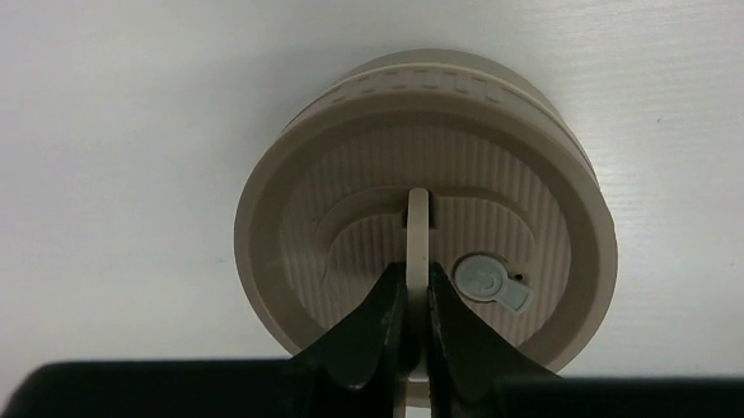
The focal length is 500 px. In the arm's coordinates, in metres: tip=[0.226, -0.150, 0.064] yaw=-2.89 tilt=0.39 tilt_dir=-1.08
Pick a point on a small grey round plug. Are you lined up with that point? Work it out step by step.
Small grey round plug: at (480, 278)
Where the gripper would land: (416, 276)
Error right in the picture ≈ 0.019 m
Error up in the picture ≈ 0.002 m
Picture right, in the arm's axes = (cos(yaw), sin(yaw)) = (cos(-2.89), sin(-2.89)) = (-0.969, -0.249)
Picture up, in the arm's axes = (-sin(yaw), cos(yaw)) = (0.249, -0.969)
Move = error right × picture right + error up × picture up = 0.019 × (-0.969, -0.249) + 0.002 × (0.249, -0.969) = (-0.018, -0.007) m
Goal = tip + move = (0.226, -0.150) + (-0.018, -0.007) = (0.208, -0.157) m
Distance to move = √((-0.018)² + (-0.007)²) = 0.019 m
Lined up (within 0.02 m)? 0.019 < 0.02, so yes
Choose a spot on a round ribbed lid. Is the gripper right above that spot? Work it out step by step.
Round ribbed lid: at (547, 201)
Where the gripper would land: (416, 276)
Error right in the picture ≈ 0.037 m
Error up in the picture ≈ 0.026 m
Picture right, in the arm's axes = (cos(yaw), sin(yaw)) = (cos(-2.89), sin(-2.89)) = (-0.969, -0.249)
Picture up, in the arm's axes = (-sin(yaw), cos(yaw)) = (0.249, -0.969)
Move = error right × picture right + error up × picture up = 0.037 × (-0.969, -0.249) + 0.026 × (0.249, -0.969) = (-0.029, -0.034) m
Goal = tip + move = (0.226, -0.150) + (-0.029, -0.034) = (0.197, -0.184) m
Distance to move = √((-0.029)² + (-0.034)²) = 0.045 m
Lined up (within 0.02 m)? 0.045 ≥ 0.02, so no
